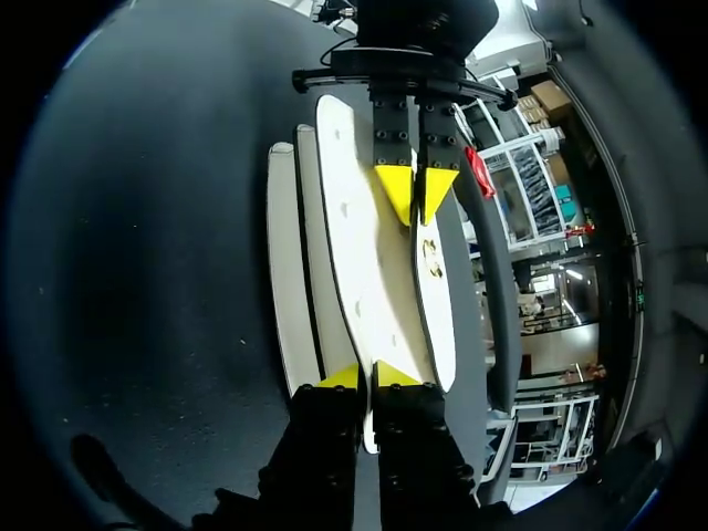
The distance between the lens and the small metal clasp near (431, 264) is 15.2 cm.
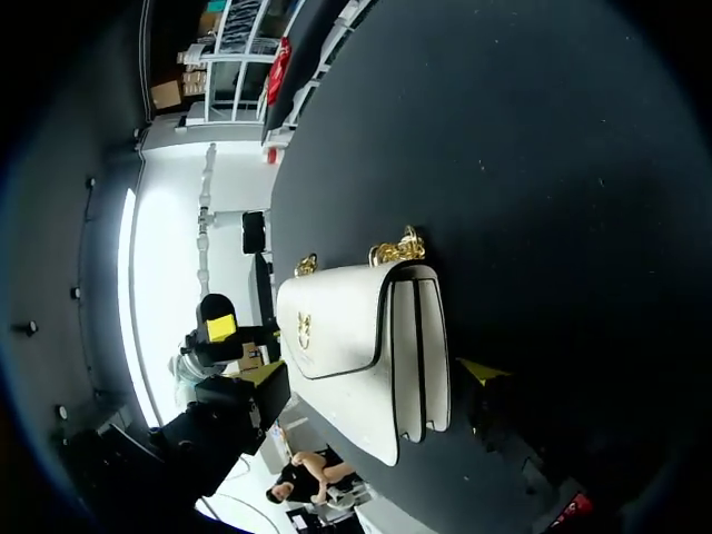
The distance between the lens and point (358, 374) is 13.7 cm.
